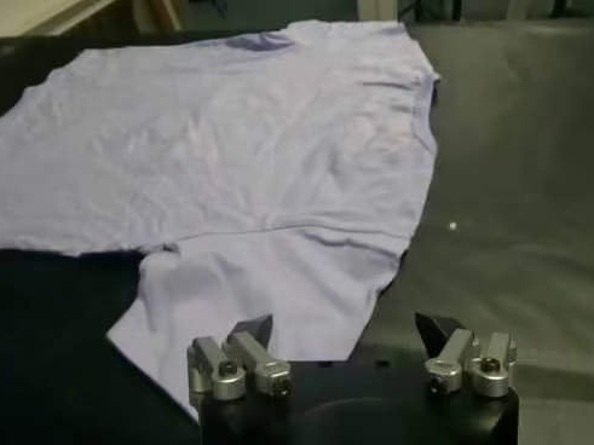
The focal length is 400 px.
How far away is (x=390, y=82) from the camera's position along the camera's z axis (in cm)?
49.1

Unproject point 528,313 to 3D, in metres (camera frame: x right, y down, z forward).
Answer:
(0.156, 0.062, 0.255)

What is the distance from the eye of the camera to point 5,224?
387 millimetres

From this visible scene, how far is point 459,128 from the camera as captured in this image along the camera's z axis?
0.41 meters

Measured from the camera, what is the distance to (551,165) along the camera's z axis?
0.36 metres

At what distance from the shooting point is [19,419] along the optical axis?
255 millimetres

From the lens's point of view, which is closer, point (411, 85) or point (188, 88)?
point (411, 85)

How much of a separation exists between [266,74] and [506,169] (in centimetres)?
33.9

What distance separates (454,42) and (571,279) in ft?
1.38

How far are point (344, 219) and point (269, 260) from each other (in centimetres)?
7.5

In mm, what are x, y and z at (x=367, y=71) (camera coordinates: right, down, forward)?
(93, -198, 520)

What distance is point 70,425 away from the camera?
248 millimetres

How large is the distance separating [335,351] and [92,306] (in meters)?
0.19

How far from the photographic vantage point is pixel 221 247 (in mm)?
331

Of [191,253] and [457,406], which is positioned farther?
[191,253]

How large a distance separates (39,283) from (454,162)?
0.38 meters

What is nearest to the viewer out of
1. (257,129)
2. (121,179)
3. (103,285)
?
(103,285)

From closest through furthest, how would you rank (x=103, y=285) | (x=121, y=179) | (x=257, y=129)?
(x=103, y=285) → (x=121, y=179) → (x=257, y=129)

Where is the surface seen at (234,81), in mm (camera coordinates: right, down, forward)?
(-84, -190, 547)

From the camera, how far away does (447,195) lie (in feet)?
1.13

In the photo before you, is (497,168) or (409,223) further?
(497,168)

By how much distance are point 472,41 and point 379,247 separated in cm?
41.6

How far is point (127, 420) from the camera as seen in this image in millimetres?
245
